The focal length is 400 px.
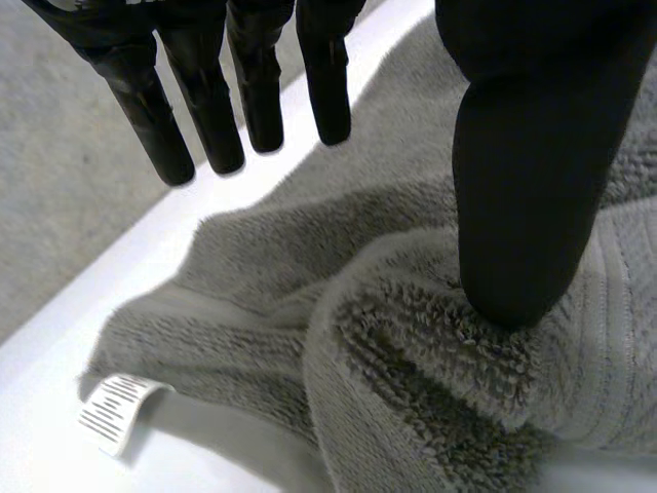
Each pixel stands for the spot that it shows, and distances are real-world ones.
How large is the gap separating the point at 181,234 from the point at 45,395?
0.188 m

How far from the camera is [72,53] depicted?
19.09 inches

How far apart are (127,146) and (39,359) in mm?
287

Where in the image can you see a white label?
(118, 410)

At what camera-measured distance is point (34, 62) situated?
46.7 centimetres

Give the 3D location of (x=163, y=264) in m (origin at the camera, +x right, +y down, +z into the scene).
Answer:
(-0.167, 0.015, 0.406)

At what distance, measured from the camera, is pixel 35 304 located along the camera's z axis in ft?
1.692

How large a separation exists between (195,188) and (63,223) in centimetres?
17.7

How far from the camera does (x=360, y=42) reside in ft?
1.889

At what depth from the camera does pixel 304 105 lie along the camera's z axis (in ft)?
1.685

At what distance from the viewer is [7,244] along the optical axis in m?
0.489

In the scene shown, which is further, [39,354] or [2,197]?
[2,197]

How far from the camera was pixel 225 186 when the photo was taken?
46.1 centimetres

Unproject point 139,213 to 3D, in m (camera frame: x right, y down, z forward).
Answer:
(-0.266, -0.052, 0.562)

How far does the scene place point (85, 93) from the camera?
1.641 ft

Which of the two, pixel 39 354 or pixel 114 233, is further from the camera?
pixel 114 233

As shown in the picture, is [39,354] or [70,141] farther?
[70,141]

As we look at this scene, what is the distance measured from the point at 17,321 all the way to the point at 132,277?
0.716 feet
